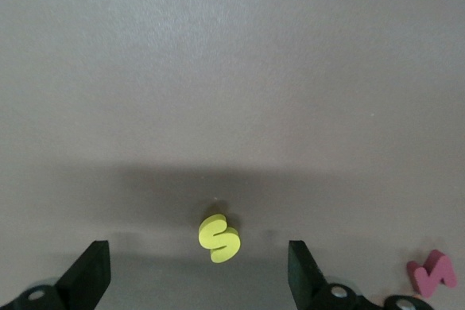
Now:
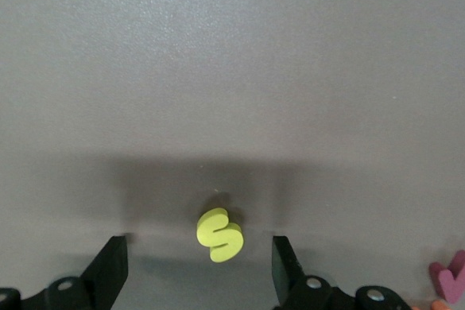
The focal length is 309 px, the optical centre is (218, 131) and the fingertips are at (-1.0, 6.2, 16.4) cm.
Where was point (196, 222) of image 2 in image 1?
[198, 227]
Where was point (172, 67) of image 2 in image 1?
[176, 90]
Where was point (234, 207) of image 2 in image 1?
[231, 213]
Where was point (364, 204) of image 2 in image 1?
[347, 209]
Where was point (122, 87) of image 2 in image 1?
[132, 107]
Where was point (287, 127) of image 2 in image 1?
[278, 142]
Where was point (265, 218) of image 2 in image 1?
[260, 223]
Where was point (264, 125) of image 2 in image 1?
[258, 140]
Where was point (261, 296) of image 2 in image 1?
[256, 293]
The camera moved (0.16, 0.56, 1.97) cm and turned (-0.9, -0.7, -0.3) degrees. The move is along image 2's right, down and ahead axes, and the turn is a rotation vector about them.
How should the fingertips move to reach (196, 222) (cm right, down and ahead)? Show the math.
Same point in image 1: (198, 227)
Lens distortion: small
Without the rotation = (198, 227) rotated by (0.9, 0.7, 0.3) degrees = (201, 222)
Parallax in x = 201 − 196 = 5 px, too small to triangulate
Depth ≈ 16.0 cm
Right of the camera = (x − centre x) × depth / focal length = (196 − 218) × 16.0 / 309 = -1.1 cm
Down from the camera = (y − centre y) × depth / focal length = (222 − 131) × 16.0 / 309 = 4.7 cm
Offset = (right, down, depth) − fingertips = (-1.1, 4.7, 16.0) − (-1.0, 6.2, 16.4) = (-0.1, -1.5, -0.4) cm
Would closing now pinch that exact spot? maybe
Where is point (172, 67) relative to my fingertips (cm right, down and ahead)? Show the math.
Same point in image 1: (176, 90)
Lens distortion: small
Without the rotation = (176, 90) rotated by (0.9, 0.7, 0.3) degrees = (180, 85)
Parallax in y = 85 − 67 = 18 px
Pixels from centre = 85 − 131 = -46 px
Depth = (focal length × move down − pixels from centre × move ahead) / parallax = (309 × 0.56 − (-46) × 1.97) / 18 = (173.04 − (-90.62)) / 18 = 263.66 / 18 = 14.6 cm
Right of the camera = (x − centre x) × depth / focal length = (172 − 218) × 14.6 / 309 = -2.2 cm
Down from the camera = (y − centre y) × depth / focal length = (67 − 131) × 14.6 / 309 = -3.0 cm
Offset = (right, down, depth) − fingertips = (-2.2, -3.0, 14.6) − (-1.0, 6.2, 16.4) = (-1.2, -9.2, -1.8) cm
Would closing now pinch that exact spot? no
